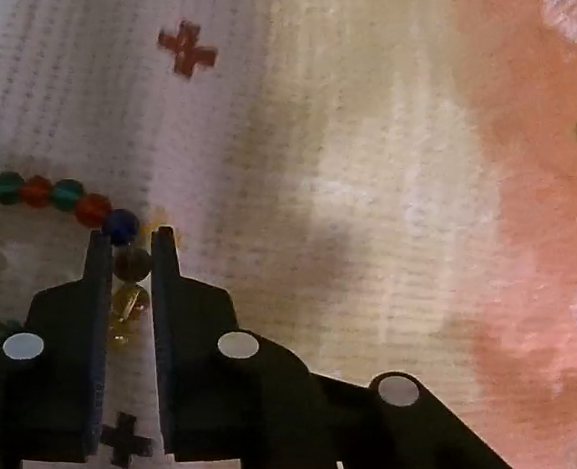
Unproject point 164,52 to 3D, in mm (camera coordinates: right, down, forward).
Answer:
(-37, -55, 146)

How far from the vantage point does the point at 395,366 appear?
156 millimetres

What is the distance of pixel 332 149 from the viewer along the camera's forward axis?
6.25 inches

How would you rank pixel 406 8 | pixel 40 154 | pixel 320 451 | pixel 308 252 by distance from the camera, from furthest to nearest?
pixel 406 8
pixel 308 252
pixel 40 154
pixel 320 451

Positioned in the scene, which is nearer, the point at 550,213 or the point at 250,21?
the point at 250,21

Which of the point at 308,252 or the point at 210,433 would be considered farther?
the point at 308,252

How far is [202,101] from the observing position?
0.485ft

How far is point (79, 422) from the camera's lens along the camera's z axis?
2.64 inches

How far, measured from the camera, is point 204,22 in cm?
15.3

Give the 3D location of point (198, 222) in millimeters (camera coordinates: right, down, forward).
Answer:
(-25, -3, 142)

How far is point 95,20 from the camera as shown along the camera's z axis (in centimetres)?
14.2

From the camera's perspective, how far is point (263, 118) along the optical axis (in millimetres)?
153

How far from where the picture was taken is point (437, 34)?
7.19 inches

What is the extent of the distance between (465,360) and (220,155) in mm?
107

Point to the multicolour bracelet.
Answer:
(7, 188)

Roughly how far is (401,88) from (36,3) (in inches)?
5.00

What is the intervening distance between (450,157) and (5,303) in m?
0.148

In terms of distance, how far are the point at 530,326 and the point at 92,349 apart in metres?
0.159
